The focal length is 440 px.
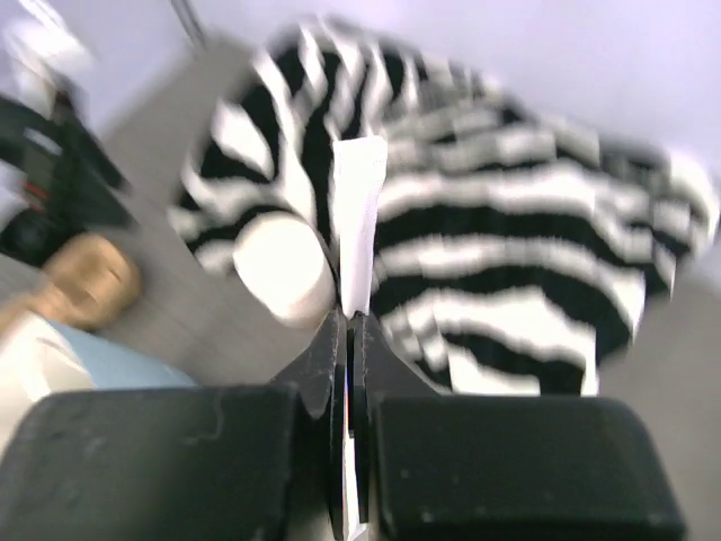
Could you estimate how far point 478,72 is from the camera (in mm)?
573

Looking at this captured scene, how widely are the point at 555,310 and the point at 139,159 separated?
70.8cm

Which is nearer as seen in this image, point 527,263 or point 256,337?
point 527,263

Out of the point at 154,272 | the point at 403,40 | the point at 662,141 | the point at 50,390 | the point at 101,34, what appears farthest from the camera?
the point at 101,34

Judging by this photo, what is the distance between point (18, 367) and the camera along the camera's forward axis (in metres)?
0.352

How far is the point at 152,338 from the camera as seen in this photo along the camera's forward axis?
632 millimetres

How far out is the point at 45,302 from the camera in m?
0.583

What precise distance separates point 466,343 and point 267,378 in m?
0.284

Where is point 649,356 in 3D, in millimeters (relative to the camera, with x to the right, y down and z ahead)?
(377, 114, 573)

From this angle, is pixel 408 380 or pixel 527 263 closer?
pixel 408 380

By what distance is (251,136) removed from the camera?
0.572 m

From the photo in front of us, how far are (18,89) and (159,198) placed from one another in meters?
0.361

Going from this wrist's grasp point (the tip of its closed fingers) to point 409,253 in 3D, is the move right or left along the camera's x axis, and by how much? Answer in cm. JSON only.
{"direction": "right", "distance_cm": 5.2}

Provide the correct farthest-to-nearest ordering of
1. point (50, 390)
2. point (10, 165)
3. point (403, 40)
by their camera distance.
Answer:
1. point (403, 40)
2. point (10, 165)
3. point (50, 390)

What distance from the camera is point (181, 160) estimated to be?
0.757 m

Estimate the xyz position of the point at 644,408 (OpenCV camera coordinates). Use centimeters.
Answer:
(35.4, 17.4, 54.7)

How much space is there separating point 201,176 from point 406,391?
0.586m

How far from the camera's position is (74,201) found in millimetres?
403

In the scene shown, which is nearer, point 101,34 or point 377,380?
point 377,380

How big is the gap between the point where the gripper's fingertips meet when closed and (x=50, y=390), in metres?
0.316

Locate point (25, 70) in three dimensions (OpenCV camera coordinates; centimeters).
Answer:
(-28.2, -16.7, 36.6)

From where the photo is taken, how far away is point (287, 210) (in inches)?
21.05

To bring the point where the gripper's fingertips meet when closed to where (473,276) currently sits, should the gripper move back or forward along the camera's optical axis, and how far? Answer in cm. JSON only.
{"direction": "forward", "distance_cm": 30.2}

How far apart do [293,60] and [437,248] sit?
0.347 metres

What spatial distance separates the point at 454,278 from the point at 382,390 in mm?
381

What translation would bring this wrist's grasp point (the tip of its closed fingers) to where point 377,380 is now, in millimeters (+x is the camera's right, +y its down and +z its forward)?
(6, 4, -62)

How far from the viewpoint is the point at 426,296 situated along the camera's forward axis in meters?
0.462
